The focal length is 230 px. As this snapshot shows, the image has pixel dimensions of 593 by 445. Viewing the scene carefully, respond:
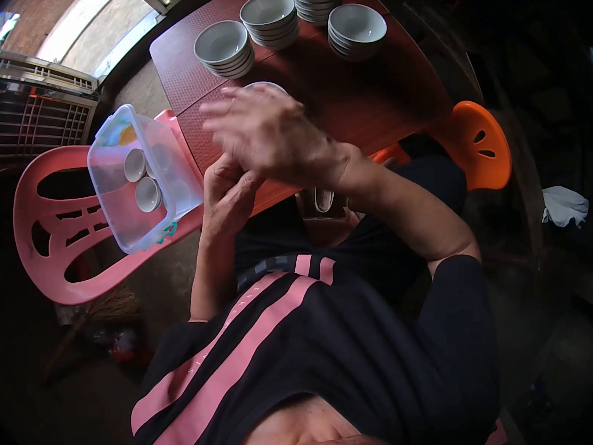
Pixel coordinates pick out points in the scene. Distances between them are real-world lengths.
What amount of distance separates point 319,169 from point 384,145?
0.914ft

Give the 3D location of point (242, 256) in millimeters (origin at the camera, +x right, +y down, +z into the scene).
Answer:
(-123, 77, 512)

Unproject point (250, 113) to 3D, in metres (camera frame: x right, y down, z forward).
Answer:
(-0.043, -0.102, 0.196)

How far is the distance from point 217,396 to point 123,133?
628mm

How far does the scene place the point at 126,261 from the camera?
47.9 centimetres

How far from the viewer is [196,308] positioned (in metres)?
0.337

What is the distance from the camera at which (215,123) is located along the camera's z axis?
209mm

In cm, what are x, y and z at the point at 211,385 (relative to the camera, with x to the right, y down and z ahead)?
(-8.1, 16.1, 17.2)

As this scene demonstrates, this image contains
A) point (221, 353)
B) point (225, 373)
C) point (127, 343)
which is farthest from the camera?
point (127, 343)

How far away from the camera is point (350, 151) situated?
218 millimetres

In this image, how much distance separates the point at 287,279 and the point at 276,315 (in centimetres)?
7.4

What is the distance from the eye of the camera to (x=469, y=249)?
0.230 meters

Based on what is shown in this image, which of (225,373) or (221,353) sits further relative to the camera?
(221,353)

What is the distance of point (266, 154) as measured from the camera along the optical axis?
0.191 m

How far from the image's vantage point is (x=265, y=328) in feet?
0.785

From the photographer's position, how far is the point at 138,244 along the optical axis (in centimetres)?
43.2

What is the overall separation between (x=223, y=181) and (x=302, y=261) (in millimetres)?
238

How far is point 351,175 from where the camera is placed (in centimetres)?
21.0

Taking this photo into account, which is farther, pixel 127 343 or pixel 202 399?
pixel 127 343

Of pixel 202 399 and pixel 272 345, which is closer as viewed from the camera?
pixel 202 399

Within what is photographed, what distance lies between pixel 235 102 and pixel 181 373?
0.289 metres

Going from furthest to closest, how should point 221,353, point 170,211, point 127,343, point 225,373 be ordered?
point 127,343, point 170,211, point 221,353, point 225,373

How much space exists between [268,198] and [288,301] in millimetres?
233
